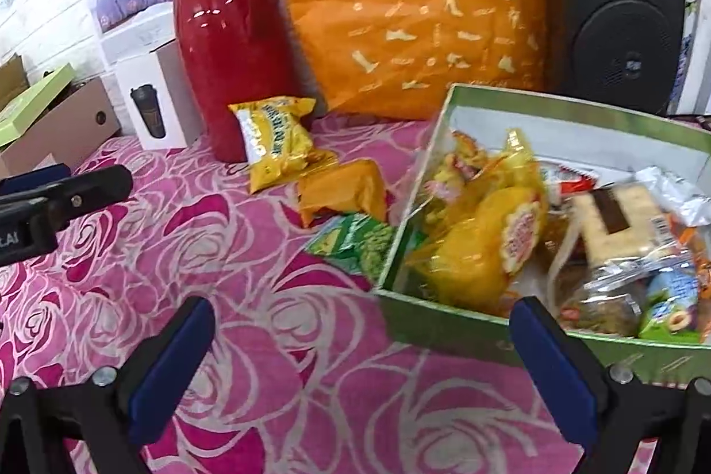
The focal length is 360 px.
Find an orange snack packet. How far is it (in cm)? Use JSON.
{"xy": [345, 188], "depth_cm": 28.5}
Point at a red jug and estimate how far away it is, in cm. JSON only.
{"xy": [230, 30], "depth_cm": 31.8}
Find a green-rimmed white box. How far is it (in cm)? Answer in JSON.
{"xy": [613, 142], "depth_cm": 25.9}
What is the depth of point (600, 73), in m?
0.234
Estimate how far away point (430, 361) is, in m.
0.202
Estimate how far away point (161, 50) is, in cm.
37.0
